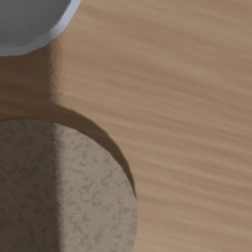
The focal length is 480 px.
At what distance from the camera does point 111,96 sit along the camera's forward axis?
17.4 centimetres

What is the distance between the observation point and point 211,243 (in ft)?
0.645

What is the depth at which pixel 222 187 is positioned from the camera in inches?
7.48

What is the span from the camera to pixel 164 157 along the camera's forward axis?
18.3cm

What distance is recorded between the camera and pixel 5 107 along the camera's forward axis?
17.0 centimetres
